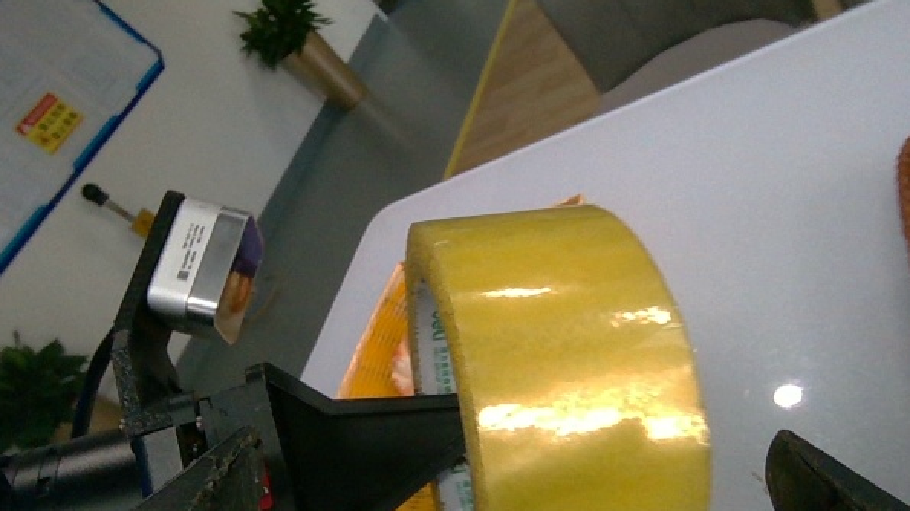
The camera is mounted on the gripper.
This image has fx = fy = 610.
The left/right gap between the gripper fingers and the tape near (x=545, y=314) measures 0.7 centimetres to the right.
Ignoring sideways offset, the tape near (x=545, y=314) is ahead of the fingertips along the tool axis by 1.9 centimetres.
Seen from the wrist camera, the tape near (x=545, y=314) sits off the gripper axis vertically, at 1.4 centimetres up.
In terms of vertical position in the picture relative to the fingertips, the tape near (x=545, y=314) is further up.
